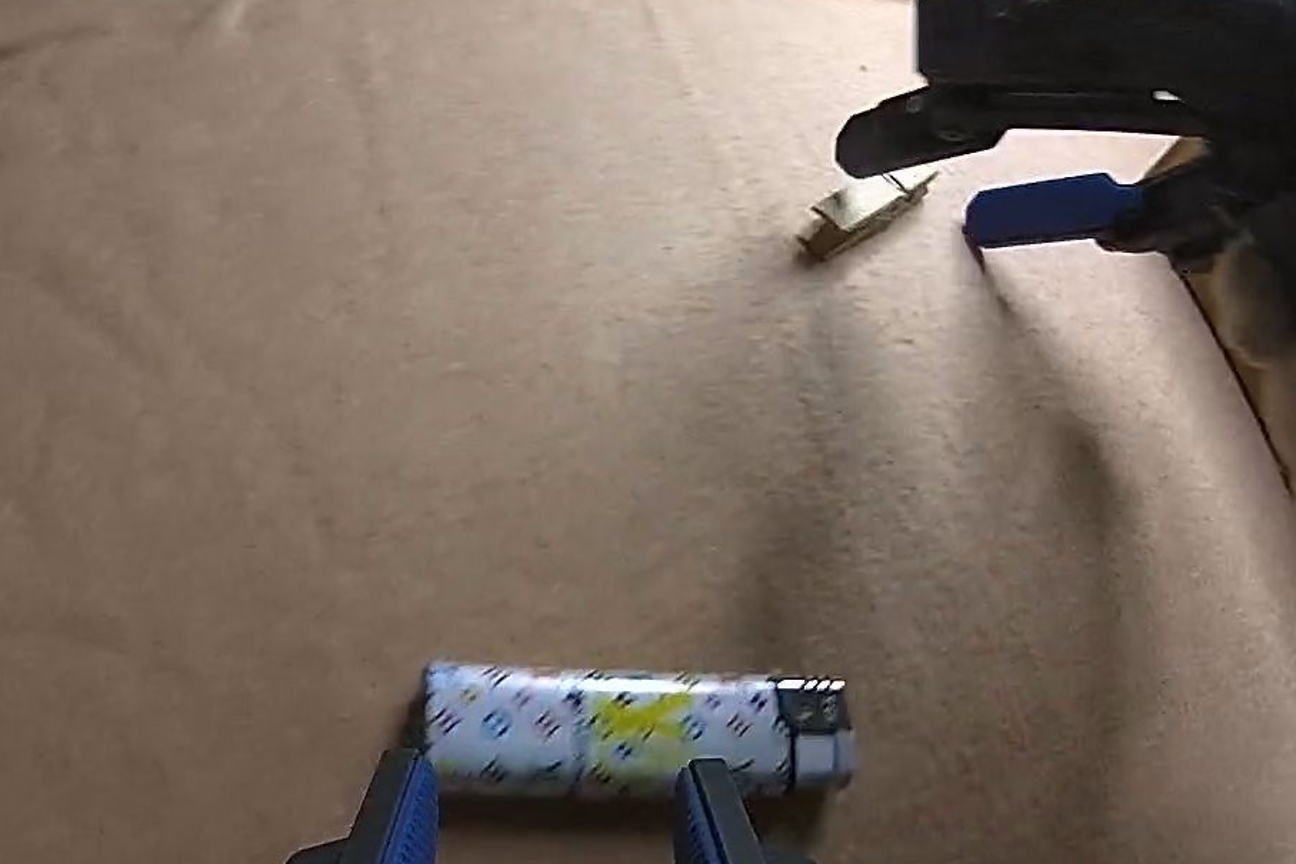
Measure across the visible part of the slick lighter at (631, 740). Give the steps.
Physical size ~ 2.2 cm
Edge pixels: (629, 794), (634, 674)
Size in the image = sqrt((634 - 629)**2 + (794 - 674)**2) = 120 px
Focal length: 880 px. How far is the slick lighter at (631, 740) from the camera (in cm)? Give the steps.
Depth = focal length * physical size / size in the image = 880 * 2.2 / 120 = 16.1 cm
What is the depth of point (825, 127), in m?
0.250
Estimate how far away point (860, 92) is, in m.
0.264
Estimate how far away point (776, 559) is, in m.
0.186
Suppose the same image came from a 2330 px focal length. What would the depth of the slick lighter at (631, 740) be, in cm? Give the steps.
Depth = focal length * physical size / size in the image = 2330 * 2.2 / 120 = 42.7 cm
